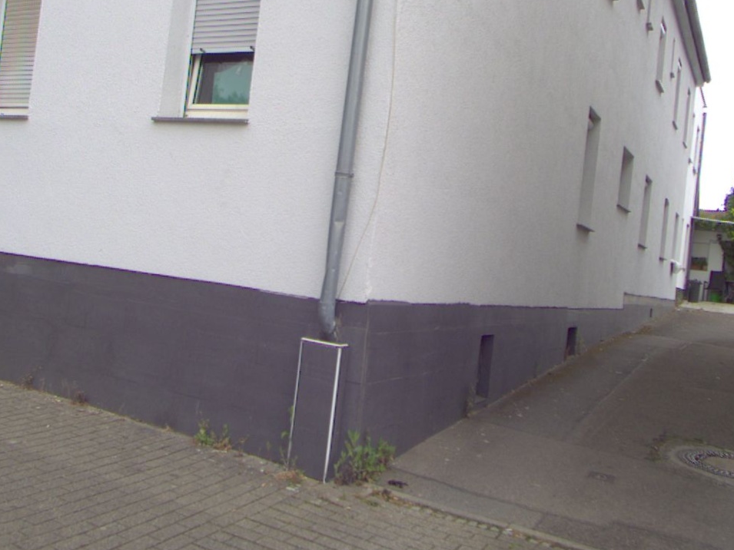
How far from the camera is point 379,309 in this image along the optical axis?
4.65 meters

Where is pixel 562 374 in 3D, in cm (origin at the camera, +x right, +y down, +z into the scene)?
(220, 107, 867)

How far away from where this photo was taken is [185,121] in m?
5.23

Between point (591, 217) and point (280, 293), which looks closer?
point (280, 293)

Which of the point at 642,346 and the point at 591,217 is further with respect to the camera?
the point at 642,346

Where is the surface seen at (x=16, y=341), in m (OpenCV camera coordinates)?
(-2.81, 0.51, 5.97)

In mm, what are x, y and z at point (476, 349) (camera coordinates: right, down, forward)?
(904, 586, 6332)

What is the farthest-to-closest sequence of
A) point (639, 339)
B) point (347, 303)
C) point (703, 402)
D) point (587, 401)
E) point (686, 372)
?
1. point (639, 339)
2. point (686, 372)
3. point (703, 402)
4. point (587, 401)
5. point (347, 303)

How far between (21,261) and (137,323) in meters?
1.34

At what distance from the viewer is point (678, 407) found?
7754mm

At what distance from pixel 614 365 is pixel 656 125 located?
6.57 meters

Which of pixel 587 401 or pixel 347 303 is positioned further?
pixel 587 401

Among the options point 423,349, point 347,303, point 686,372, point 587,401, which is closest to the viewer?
point 347,303

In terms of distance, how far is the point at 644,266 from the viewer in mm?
14836

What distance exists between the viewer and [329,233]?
15.6ft

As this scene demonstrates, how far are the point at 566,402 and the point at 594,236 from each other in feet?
12.0

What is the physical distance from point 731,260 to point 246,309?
24.0 meters

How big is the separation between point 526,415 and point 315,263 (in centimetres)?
287

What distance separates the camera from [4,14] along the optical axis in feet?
21.4

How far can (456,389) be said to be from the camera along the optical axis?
6.01 m

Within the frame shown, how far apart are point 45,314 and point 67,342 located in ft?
1.07

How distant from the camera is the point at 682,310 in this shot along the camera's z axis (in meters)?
22.0

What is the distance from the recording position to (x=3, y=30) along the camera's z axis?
21.4ft
